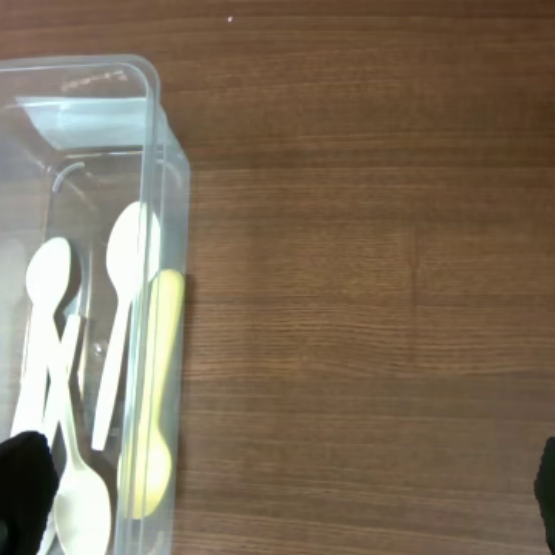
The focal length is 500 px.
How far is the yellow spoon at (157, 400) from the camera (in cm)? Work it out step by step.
True size ≈ 15.5 cm
Edge pixels: (150, 513), (166, 270)
Size in the image = √((166 − 150)² + (513 − 270)²) = 244 px
Depth = focal length × true size / size in the image = 500 × 15.5 / 244 = 31.8 cm
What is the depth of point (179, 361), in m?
0.339
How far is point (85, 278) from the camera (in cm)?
35.9
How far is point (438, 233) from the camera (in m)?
0.346
